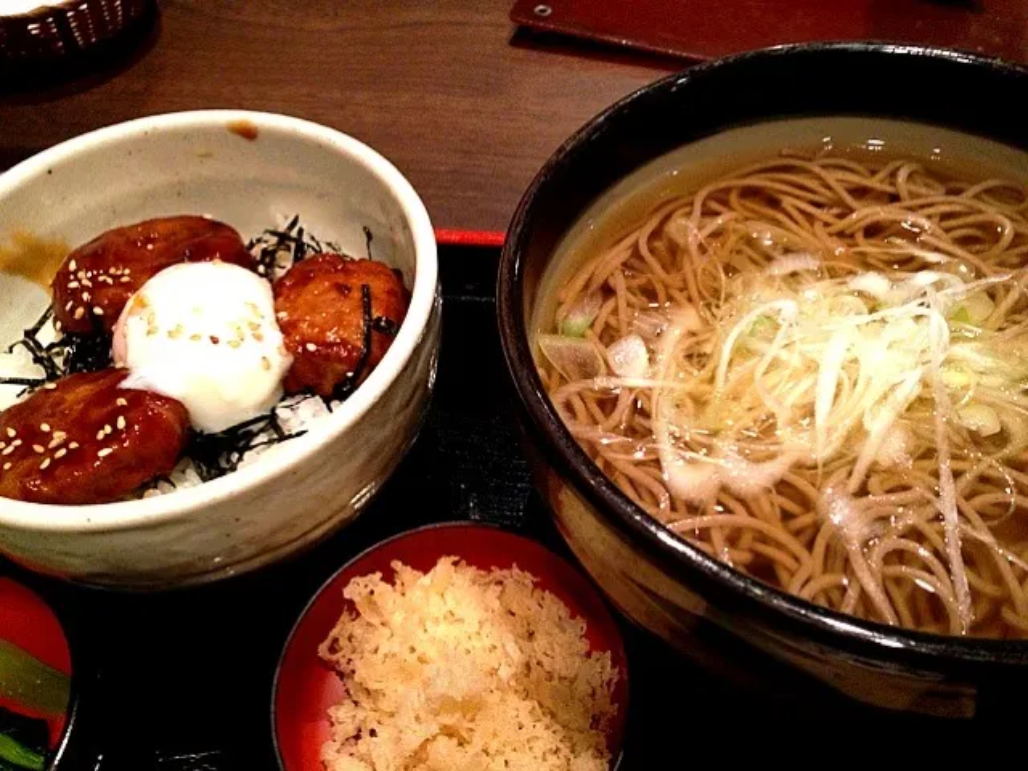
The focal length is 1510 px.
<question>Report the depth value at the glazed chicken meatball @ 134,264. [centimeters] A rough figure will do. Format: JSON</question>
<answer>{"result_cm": 44}</answer>
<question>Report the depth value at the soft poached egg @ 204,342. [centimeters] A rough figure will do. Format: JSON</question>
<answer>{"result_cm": 41}</answer>
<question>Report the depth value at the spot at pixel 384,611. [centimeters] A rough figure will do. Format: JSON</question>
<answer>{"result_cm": 39}</answer>
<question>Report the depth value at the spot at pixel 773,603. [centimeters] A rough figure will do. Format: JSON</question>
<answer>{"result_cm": 31}</answer>
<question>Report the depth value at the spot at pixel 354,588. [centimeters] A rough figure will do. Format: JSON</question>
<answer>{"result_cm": 40}</answer>
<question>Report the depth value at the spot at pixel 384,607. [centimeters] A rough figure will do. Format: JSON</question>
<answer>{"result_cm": 39}</answer>
